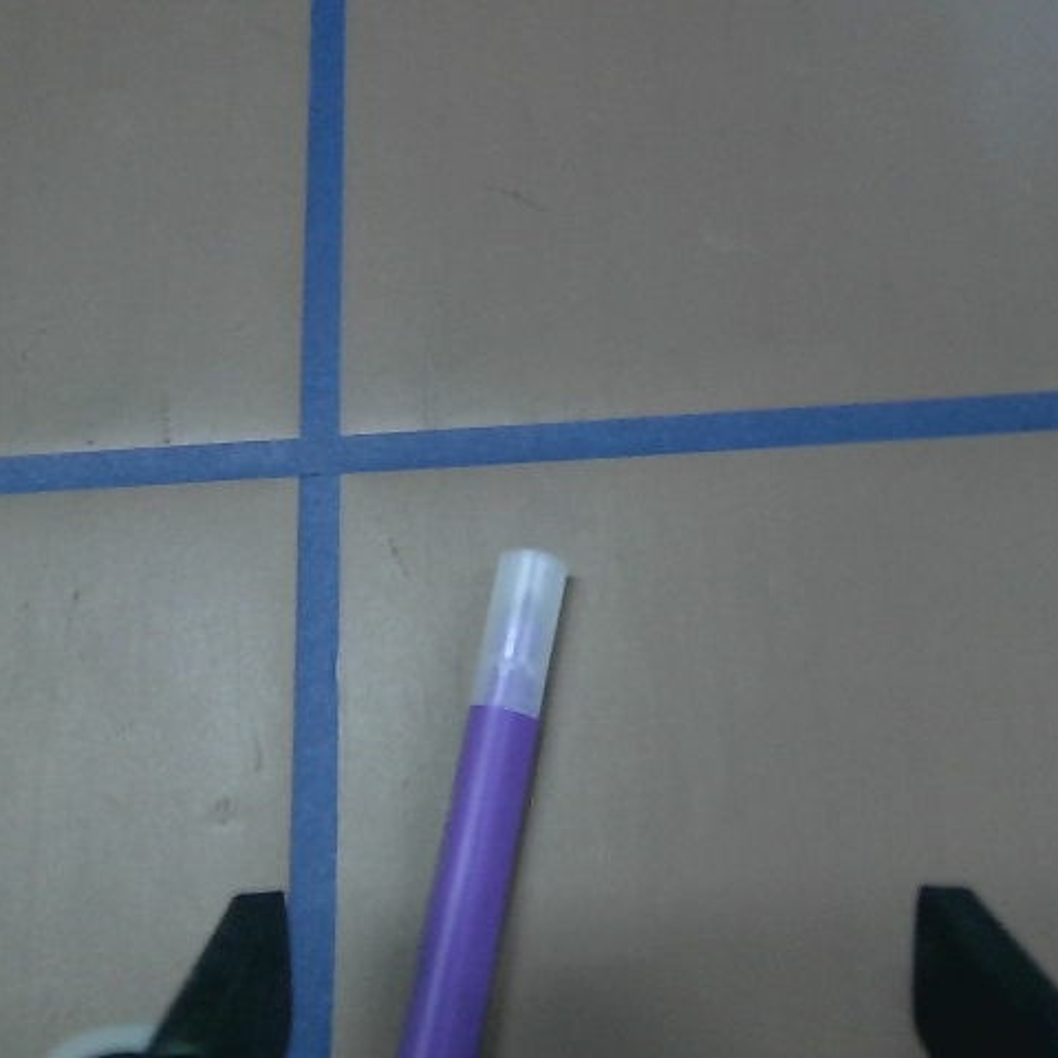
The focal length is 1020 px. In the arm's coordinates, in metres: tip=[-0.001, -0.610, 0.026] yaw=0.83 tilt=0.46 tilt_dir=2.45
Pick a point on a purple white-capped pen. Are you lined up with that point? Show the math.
Purple white-capped pen: pixel (490, 781)
Where the gripper would land: (599, 900)
Gap right in the image ~ -0.020 m
Gap up in the image ~ 0.021 m
Image right, in the arm's axes = (cos(yaw), sin(yaw)) = (cos(0.83), sin(0.83)) = (0.675, 0.738)
Image up, in the arm's axes = (-sin(yaw), cos(yaw)) = (-0.738, 0.675)
Move = gap right * image right + gap up * image up = -0.020 * (0.675, 0.738) + 0.021 * (-0.738, 0.675) = (-0.029, -0.001) m
Target = tip + move = (-0.001, -0.610) + (-0.029, -0.001) = (-0.030, -0.611) m
Distance to move = sqrt((-0.029)**2 + (-0.001)**2) = 0.029 m
Lined up (within 0.02 m)? 0.029 >= 0.02, so no
